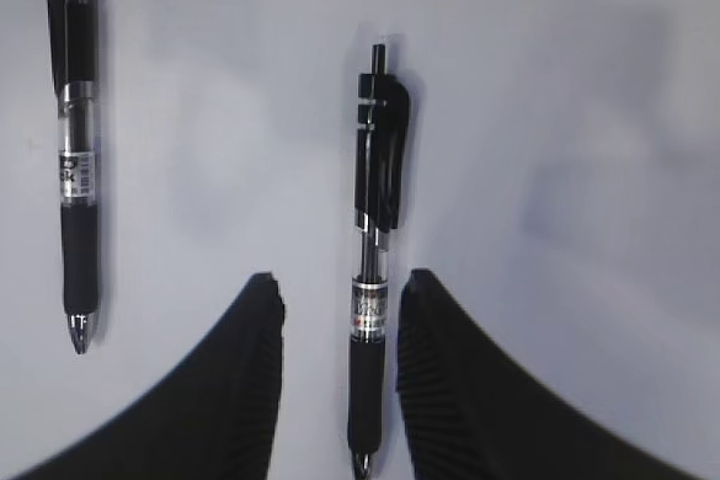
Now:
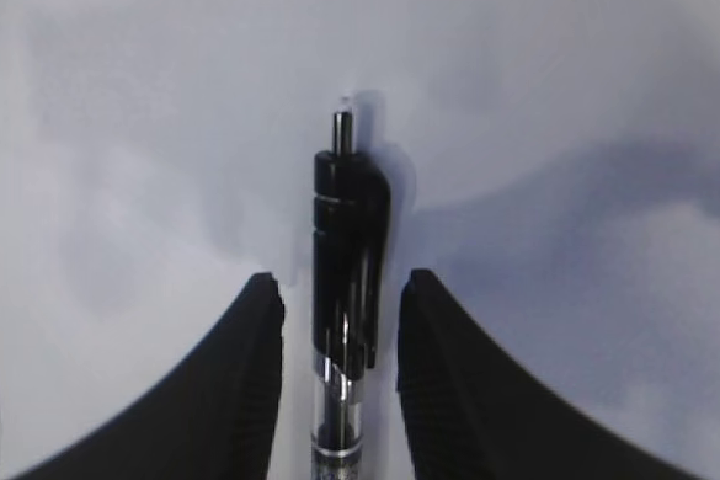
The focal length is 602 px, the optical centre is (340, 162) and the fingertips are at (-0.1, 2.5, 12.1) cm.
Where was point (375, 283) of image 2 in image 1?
[399, 164]
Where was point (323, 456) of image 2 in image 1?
[360, 289]
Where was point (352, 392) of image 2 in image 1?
[383, 241]
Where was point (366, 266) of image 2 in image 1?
[393, 148]
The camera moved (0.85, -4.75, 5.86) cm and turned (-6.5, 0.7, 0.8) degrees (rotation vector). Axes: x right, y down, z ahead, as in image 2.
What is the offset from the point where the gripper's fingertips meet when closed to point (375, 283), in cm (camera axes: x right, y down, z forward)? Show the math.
Same point in image 1: (399, 164)
Lens distortion: small
Corrected for the turn = (399, 164) rotated by (6.5, -0.7, -0.8) degrees = (391, 95)
Parallax in y = 95 - 283 = -188 px
Pixels from centre = 95 - 162 = -67 px
Depth = (focal length * move down - pixels from centre * move ahead) / parallax = (602 * (-4.75) - (-67) * 5.86) / (-188) = (-2859.5 - (-392.62)) / (-188) = -2466.88 / (-188) = 13.1 cm
Right of the camera = (x - centre x) * depth / focal length = (375 - 340) * 13.1 / 602 = 0.8 cm
Down from the camera = (y - centre y) * depth / focal length = (283 - 162) * 13.1 / 602 = 2.6 cm
Offset = (right, down, depth) - fingertips = (0.8, 2.6, 13.1) - (-0.1, 2.5, 12.1) = (0.9, 0.1, 1.0) cm
Between the fingers? maybe
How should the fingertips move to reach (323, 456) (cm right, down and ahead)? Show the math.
Same point in image 1: (360, 289)
Lens distortion: small
Corrected for the turn = (360, 289) rotated by (6.5, -0.7, -0.8) degrees = (354, 219)
Parallax in y = 219 - 456 = -237 px
Pixels from centre = 219 - 162 = 57 px
Depth = (focal length * move down - pixels from centre * move ahead) / parallax = (602 * (-4.75) - 57 * 5.86) / (-237) = (-2859.5 - 334.02) / (-237) = -3193.52 / (-237) = 13.5 cm
Right of the camera = (x - centre x) * depth / focal length = (323 - 340) * 13.5 / 602 = -0.4 cm
Down from the camera = (y - centre y) * depth / focal length = (456 - 162) * 13.5 / 602 = 6.6 cm
Offset = (right, down, depth) - fingertips = (-0.4, 6.6, 13.5) - (-0.1, 2.5, 12.1) = (-0.3, 4.1, 1.4) cm
Between the fingers? no
